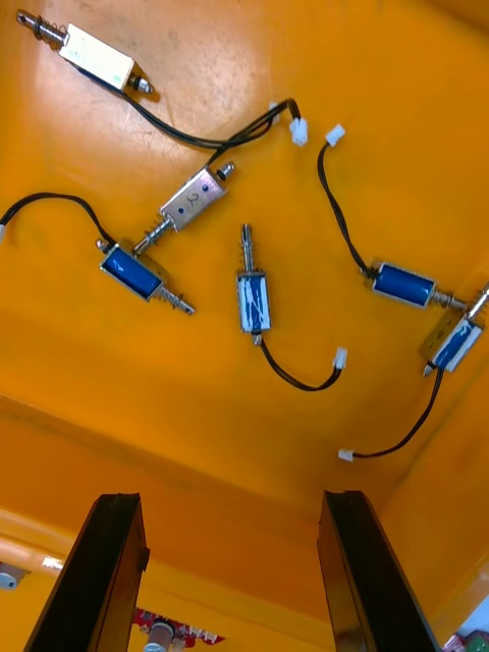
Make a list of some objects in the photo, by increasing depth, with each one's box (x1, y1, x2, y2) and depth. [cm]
1. silver metal cylinder: [16, 10, 67, 49]; 16.7 cm
2. silver metal cylinder: [128, 74, 154, 94]; 17.2 cm
3. silver metal cylinder: [218, 162, 235, 179]; 18.3 cm
4. blue solenoid: [372, 262, 466, 311]; 19.3 cm
5. silver metal cylinder: [132, 218, 173, 257]; 19.3 cm
6. silver metal cylinder: [96, 238, 108, 251]; 19.3 cm
7. silver metal cylinder: [241, 224, 254, 272]; 19.5 cm
8. blue solenoid: [97, 239, 195, 315]; 19.6 cm
9. blue solenoid: [237, 224, 271, 345]; 19.8 cm
10. silver metal cylinder: [430, 289, 467, 312]; 20.0 cm
11. blue solenoid: [422, 283, 489, 376]; 20.3 cm
12. silver metal cylinder: [157, 286, 195, 316]; 20.6 cm
13. silver metal cylinder: [252, 333, 263, 346]; 21.0 cm

